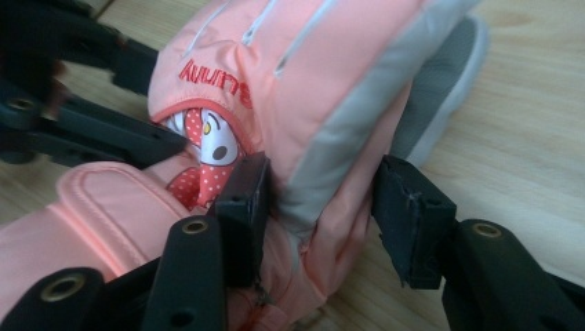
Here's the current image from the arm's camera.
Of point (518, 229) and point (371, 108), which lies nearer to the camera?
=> Point (371, 108).
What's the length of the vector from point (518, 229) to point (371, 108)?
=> About 8.7 cm.
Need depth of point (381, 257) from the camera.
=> About 12.5 cm.
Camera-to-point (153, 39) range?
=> About 20.9 cm.
